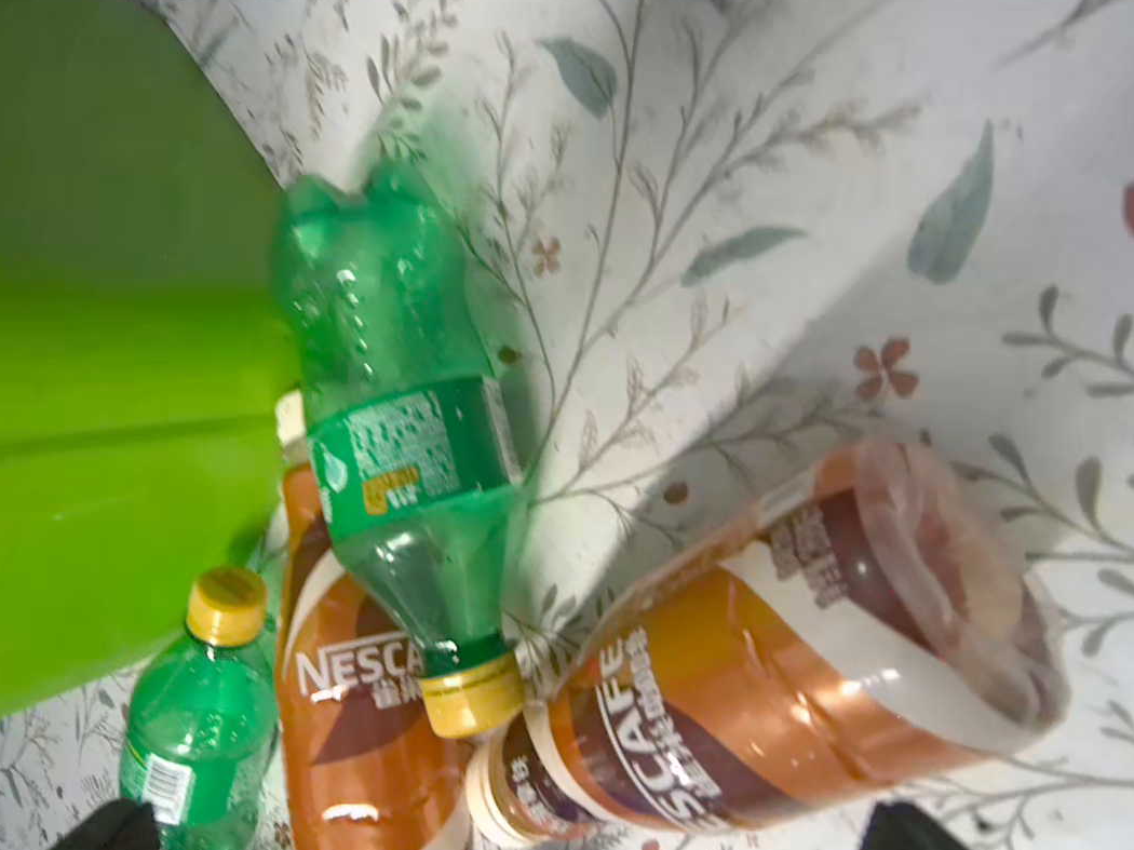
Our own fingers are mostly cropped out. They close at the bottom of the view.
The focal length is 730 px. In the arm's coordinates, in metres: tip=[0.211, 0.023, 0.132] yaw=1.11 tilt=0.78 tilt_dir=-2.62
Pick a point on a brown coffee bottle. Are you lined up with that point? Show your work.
Brown coffee bottle: at (779, 682)
Going straight down, the gripper lands at: (701, 685)
Offset right in the picture ≈ 0.016 m
Offset up in the picture ≈ 0.004 m
Picture right, in the arm's axes = (cos(yaw), sin(yaw)) = (cos(1.11), sin(1.11)) = (0.445, 0.896)
Picture up, in the arm's axes = (-sin(yaw), cos(yaw)) = (-0.896, 0.445)
Move = offset right · picture right + offset up · picture up = 0.016 · (0.445, 0.896) + 0.004 · (-0.896, 0.445) = (0.004, 0.016) m
Target = tip + move = (0.211, 0.023) + (0.004, 0.016) = (0.215, 0.039) m
Distance to move = √(0.004² + 0.016²) = 0.016 m
Lined up (within 0.02 m)? 0.016 < 0.02, so yes
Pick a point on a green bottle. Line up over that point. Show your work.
Green bottle: at (399, 422)
Going straight down, the gripper lands at: (701, 685)
Offset right in the picture ≈ -0.091 m
Offset up in the picture ≈ 0.044 m
Picture right, in the arm's axes = (cos(yaw), sin(yaw)) = (cos(1.11), sin(1.11)) = (0.445, 0.896)
Picture up, in the arm's axes = (-sin(yaw), cos(yaw)) = (-0.896, 0.445)
Move = offset right · picture right + offset up · picture up = -0.091 · (0.445, 0.896) + 0.044 · (-0.896, 0.445) = (-0.080, -0.062) m
Target = tip + move = (0.211, 0.023) + (-0.080, -0.062) = (0.131, -0.039) m
Distance to move = √((-0.080)² + (-0.062)²) = 0.101 m
Already lined up (within 0.02 m)? 0.101 ≥ 0.02, so no
